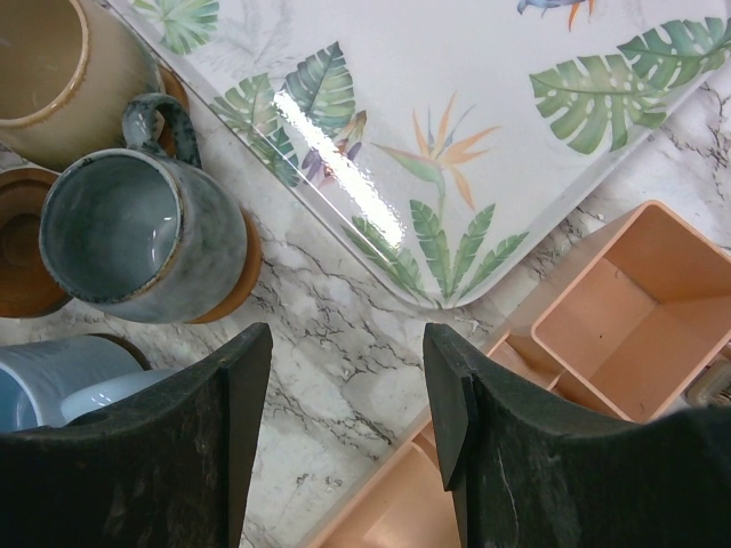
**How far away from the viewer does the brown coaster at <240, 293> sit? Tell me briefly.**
0.296 m, roughly.

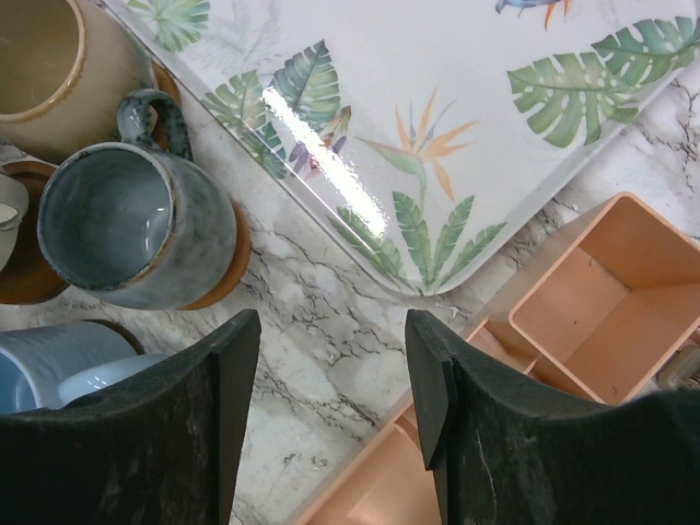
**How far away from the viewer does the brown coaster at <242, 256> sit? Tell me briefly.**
0.298 m, roughly.

